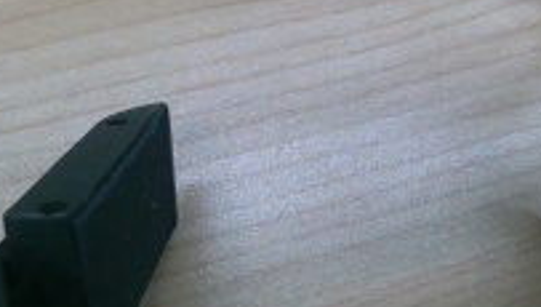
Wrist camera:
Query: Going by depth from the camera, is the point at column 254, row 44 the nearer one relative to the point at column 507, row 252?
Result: no
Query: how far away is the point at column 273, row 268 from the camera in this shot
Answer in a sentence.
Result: The point at column 273, row 268 sits about 0.106m away.
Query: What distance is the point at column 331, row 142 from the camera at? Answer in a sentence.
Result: It's roughly 0.116m from the lens.
